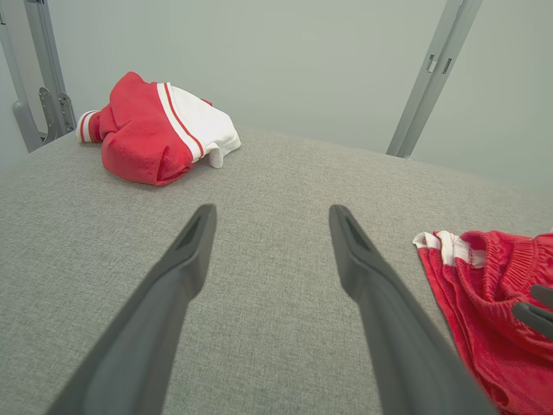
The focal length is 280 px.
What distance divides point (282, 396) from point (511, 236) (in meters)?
0.24

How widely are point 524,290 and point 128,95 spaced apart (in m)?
0.42

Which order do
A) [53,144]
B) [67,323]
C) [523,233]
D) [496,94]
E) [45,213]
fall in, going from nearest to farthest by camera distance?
1. [67,323]
2. [45,213]
3. [523,233]
4. [53,144]
5. [496,94]

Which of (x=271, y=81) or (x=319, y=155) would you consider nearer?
(x=319, y=155)

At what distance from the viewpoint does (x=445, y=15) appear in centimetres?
60.0

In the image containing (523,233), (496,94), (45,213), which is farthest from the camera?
(496,94)

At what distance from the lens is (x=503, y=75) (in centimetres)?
65.7

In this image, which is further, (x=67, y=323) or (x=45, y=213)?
(x=45, y=213)

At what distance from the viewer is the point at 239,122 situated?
791 millimetres

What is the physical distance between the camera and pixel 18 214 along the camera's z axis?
0.23 metres

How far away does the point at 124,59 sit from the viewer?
2.372 ft

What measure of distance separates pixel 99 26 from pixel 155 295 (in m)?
0.90

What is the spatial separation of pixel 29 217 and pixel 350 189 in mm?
326

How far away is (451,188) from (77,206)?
44.7 centimetres

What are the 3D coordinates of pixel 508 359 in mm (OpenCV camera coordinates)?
(154, 102, 189)

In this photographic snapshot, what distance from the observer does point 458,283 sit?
0.759 feet

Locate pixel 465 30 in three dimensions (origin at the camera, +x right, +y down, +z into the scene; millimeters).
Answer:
(424, -395, 616)

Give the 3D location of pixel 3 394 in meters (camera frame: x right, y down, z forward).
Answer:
(-0.152, 0.105, 0.144)

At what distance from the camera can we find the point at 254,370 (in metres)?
0.17

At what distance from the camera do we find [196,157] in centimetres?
29.6

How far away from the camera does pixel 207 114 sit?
359 millimetres

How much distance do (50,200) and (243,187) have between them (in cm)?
18.9

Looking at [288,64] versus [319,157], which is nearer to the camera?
[319,157]
